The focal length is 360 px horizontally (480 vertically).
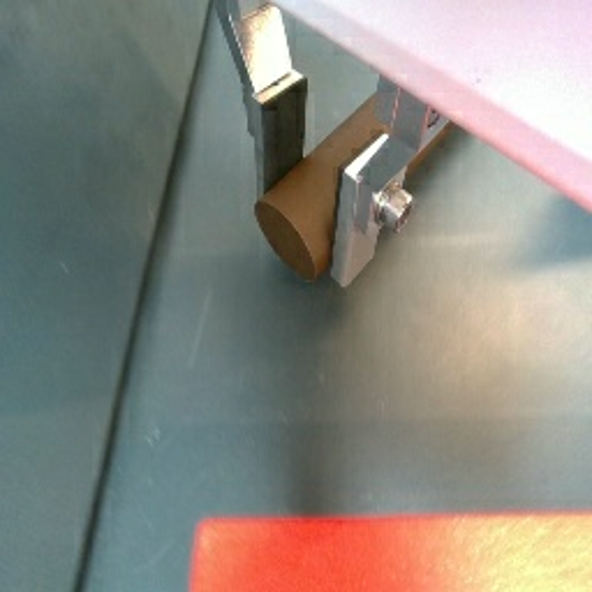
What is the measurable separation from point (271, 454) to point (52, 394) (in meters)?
0.075

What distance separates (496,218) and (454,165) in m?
0.032

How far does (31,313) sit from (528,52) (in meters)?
0.144

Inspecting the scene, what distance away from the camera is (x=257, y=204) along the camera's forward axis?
0.510 ft

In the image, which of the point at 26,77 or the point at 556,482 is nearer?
the point at 556,482

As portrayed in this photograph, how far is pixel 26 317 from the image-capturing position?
0.390 ft

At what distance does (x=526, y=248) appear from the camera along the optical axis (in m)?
0.164

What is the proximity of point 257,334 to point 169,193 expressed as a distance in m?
0.082

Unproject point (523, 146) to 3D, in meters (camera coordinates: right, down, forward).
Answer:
(0.039, -0.019, 0.060)

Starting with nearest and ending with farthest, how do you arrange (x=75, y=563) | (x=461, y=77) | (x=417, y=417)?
(x=461, y=77)
(x=75, y=563)
(x=417, y=417)

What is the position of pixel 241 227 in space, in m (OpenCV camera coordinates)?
(-0.023, -0.026, 0.177)

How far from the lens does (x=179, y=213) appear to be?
0.183m

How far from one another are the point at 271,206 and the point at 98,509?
0.104 metres

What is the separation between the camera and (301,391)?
0.139 metres

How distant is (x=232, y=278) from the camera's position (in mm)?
164

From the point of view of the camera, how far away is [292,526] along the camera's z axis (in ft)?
0.242

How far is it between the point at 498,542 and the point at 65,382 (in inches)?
5.08

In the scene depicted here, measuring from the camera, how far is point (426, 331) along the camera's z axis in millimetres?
148

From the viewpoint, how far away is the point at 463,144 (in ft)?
0.642

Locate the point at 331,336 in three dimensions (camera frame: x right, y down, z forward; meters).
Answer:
(0.018, 0.012, 0.149)

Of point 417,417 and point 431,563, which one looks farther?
point 417,417

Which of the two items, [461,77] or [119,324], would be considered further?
[119,324]

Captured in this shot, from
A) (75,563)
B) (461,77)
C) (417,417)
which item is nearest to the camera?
(461,77)
